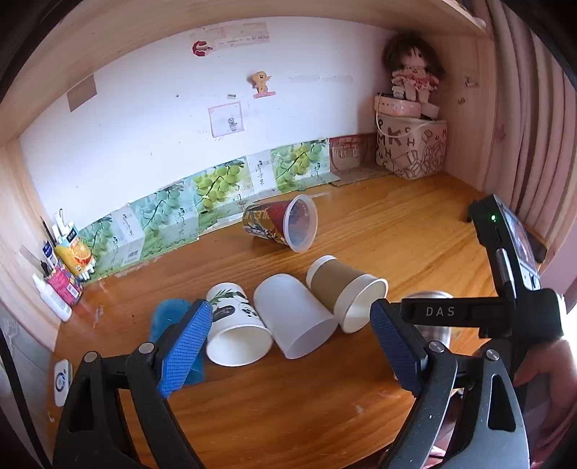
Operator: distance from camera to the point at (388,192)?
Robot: 18.8 in
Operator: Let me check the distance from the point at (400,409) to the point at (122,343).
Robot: 15.5 in
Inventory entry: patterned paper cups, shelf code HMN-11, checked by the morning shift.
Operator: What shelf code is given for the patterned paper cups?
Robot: The shelf code for the patterned paper cups is HMN-11.
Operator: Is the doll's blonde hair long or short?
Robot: The doll's hair is dark, not blonde.
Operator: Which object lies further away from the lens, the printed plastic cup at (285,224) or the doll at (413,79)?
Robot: the doll
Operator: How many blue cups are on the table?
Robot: There is one blue cup on the table.
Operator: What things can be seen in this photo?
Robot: Cups, a doll, pens, a small white bottle, a curtain and black gripper fingers.
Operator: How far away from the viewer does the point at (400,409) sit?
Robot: 6.2 in
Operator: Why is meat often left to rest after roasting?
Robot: So it keeps more of its juices when cut.
